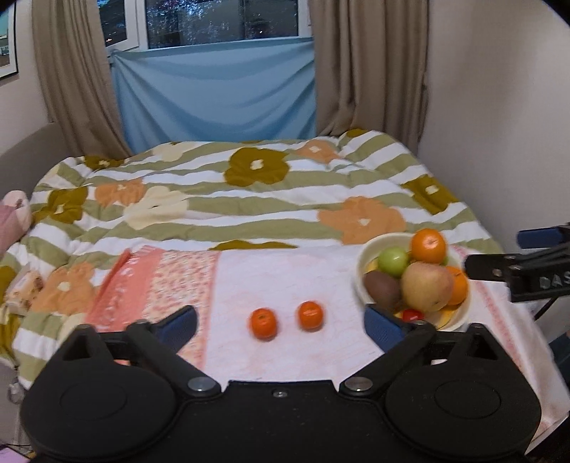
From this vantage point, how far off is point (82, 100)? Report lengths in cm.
97.7 cm
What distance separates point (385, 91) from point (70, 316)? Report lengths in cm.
161.8 cm
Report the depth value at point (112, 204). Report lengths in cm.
86.1 cm
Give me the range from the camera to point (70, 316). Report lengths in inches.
20.7 in
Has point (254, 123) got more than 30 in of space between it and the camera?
yes
